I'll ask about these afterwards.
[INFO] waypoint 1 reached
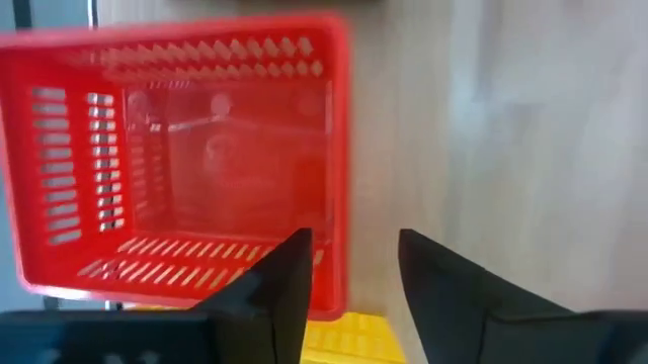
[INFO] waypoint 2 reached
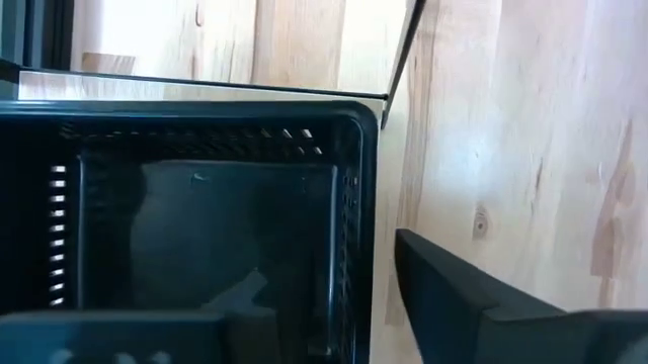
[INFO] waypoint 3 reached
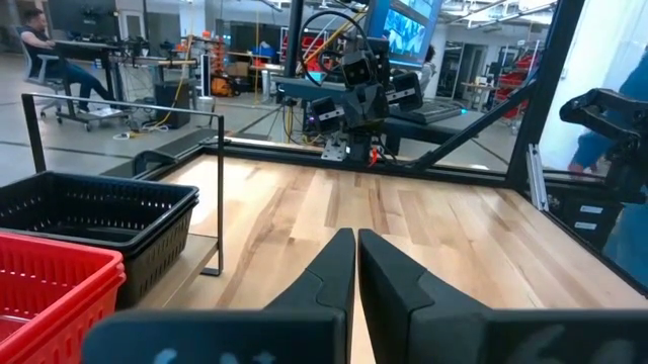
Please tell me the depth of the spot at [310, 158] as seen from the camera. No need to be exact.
80 centimeters.
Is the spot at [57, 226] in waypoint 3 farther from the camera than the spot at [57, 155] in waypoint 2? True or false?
True.
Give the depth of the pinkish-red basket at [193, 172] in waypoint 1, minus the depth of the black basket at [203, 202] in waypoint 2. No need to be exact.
6 centimeters.
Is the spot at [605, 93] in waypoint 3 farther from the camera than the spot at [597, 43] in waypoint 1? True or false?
True.
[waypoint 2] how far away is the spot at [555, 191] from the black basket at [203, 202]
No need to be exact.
22 centimeters.
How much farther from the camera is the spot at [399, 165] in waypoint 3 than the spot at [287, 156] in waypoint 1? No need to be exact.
56 centimeters.
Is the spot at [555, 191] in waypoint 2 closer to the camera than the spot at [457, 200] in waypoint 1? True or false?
True.
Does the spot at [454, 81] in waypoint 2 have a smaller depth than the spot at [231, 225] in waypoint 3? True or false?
True.
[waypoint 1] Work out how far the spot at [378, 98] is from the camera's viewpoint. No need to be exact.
22 centimeters.
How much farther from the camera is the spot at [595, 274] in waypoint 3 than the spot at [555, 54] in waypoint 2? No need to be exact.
27 centimeters.
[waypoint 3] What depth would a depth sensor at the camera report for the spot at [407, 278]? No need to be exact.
7 centimeters.
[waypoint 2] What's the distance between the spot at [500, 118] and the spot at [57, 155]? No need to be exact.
26 centimeters.
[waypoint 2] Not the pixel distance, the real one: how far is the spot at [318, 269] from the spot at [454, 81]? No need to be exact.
15 centimeters.
